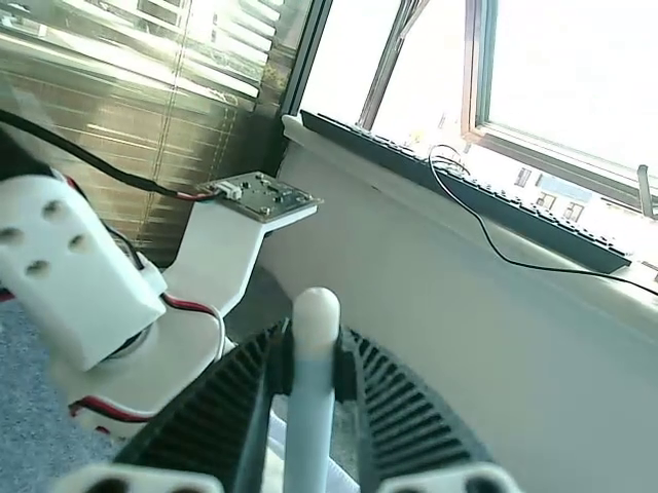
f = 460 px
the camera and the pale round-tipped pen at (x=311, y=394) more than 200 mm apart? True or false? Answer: false
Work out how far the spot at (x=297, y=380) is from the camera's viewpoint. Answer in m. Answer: 0.122 m
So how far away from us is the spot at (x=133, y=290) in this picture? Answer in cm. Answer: 14.1 cm
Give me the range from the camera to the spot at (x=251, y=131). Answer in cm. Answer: 77.5 cm
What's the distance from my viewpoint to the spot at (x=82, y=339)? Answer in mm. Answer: 136 mm
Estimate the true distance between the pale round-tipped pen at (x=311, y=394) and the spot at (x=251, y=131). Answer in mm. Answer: 707 mm
